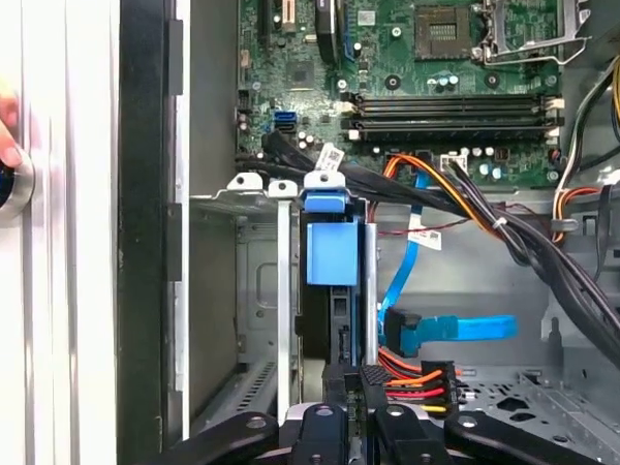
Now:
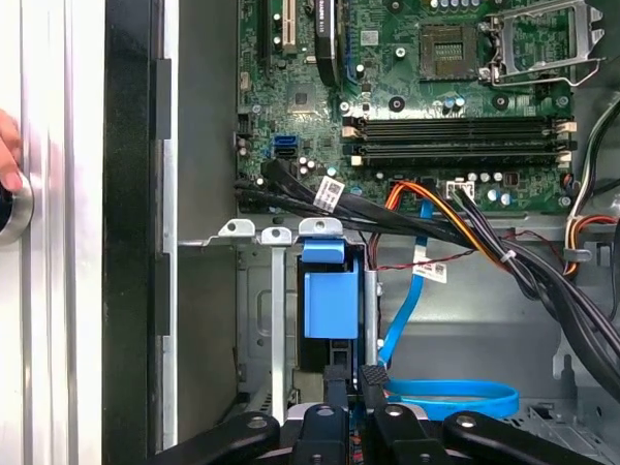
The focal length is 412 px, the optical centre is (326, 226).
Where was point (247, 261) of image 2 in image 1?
[247, 235]
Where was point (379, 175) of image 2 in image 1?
[376, 149]
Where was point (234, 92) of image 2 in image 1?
[234, 69]
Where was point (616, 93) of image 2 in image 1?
[601, 73]
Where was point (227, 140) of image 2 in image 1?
[228, 114]
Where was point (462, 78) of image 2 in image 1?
[455, 57]
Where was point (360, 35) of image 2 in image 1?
[357, 15]
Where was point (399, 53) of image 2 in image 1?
[395, 32]
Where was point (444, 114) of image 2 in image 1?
[438, 92]
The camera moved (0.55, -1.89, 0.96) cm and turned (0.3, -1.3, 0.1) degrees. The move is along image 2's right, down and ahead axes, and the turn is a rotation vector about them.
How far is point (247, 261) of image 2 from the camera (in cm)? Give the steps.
Same point in image 1: (247, 235)
Lens distortion: small
With the camera's turn undone = (247, 235) rotated by (-0.3, 1.3, -0.1) degrees = (257, 237)
Parallax in y = 237 - 261 = -24 px
Pixels from centre = 237 - 226 = 11 px
Depth = (focal length * move down - pixels from centre * move ahead) / parallax = (412 * (-1.89) - 11 * 0.96) / (-24) = (-778.68 - 10.56) / (-24) = -789.24 / (-24) = 32.9 cm
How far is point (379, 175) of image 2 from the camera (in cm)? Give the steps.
Same point in image 1: (376, 149)
Lens distortion: small
With the camera's turn undone = (376, 149) rotated by (-0.3, 1.3, -0.1) degrees = (385, 151)
Parallax in y = 151 - 175 = -24 px
Pixels from centre = 151 - 226 = -75 px
Depth = (focal length * move down - pixels from centre * move ahead) / parallax = (412 * (-1.89) - (-75) * 0.96) / (-24) = (-778.68 - (-72)) / (-24) = -706.68 / (-24) = 29.4 cm
